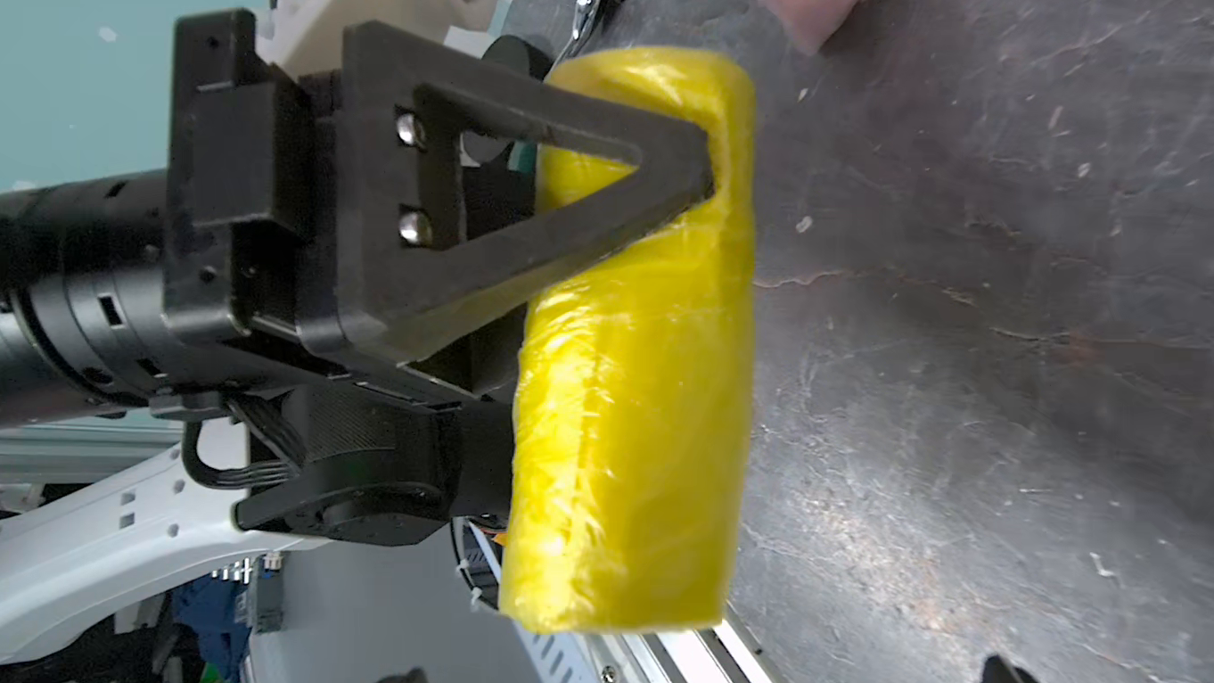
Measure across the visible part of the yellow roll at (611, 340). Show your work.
Real span: about 5.3 cm
Opposite edges: (526, 334), (753, 352)
Apparent span = sqrt((753 - 526)^2 + (352 - 334)^2) = 228 px
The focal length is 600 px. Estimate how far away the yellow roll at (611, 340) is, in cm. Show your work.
Depth = focal length * real span / apparent span = 600 * 5.3 / 228 = 13.9 cm
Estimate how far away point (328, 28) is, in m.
0.155
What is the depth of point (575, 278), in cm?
13.5
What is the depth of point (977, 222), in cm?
22.6
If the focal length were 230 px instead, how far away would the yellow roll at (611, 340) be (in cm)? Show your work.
Depth = focal length * real span / apparent span = 230 * 5.3 / 228 = 5.3 cm
